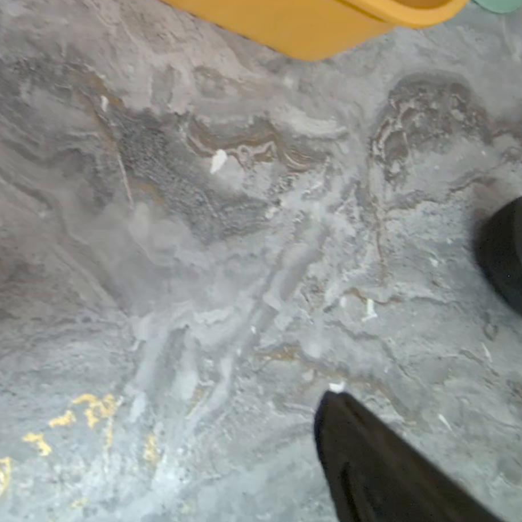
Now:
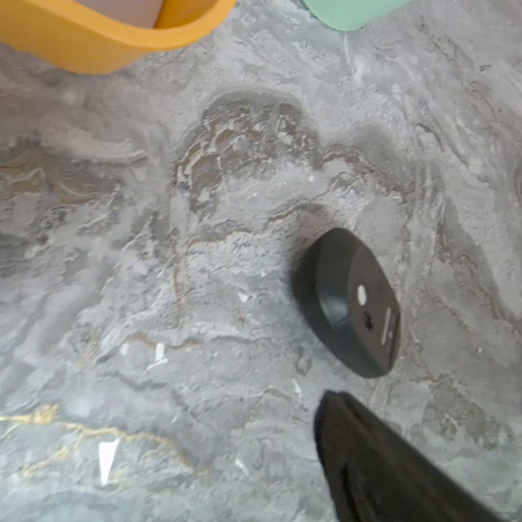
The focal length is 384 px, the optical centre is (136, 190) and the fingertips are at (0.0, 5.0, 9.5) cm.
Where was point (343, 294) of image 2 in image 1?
out of view
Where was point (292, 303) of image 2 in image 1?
[476, 270]
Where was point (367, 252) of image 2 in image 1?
out of view
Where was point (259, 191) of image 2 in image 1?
[440, 164]
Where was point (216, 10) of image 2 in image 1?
out of view
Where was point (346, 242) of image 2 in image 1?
out of view
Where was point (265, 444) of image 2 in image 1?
[463, 403]
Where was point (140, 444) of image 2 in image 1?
[361, 388]
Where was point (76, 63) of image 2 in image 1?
[306, 49]
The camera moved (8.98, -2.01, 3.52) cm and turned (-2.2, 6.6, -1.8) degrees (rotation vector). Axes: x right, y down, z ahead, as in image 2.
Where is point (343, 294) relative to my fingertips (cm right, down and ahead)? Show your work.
In image 1: out of view, so can't triangulate
Depth ~ 20.6 cm
Right of the camera ~ 11.1 cm
Down from the camera ~ 5.2 cm
From the fingertips = (right, down, depth) - fingertips = (11.1, 5.2, 20.6) - (0.0, 5.0, 9.5) = (11.1, 0.2, 11.1) cm
Between the fingers? no
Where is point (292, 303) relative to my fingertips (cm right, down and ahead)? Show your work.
In image 1: (476, 270)
Lens distortion: small
With the camera's turn undone = (476, 270) rotated by (2.2, -6.6, 1.8) degrees = (400, 257)
Disparity in x = 400 - 292 = 108 px
Pixels from centre = 400 - 136 = 264 px
Depth = (focal length * move right - pixels from centre * move ahead) / disparity = (384 * 8.98 - 264 * 3.52) / 108 = (3448.32 - 929.28) / 108 = 2519.04 / 108 = 23.3 cm
Right of the camera ~ 9.5 cm
Down from the camera ~ 6.4 cm
From the fingertips = (right, down, depth) - fingertips = (9.5, 6.4, 23.3) - (0.0, 5.0, 9.5) = (9.5, 1.4, 13.8) cm
Between the fingers? no
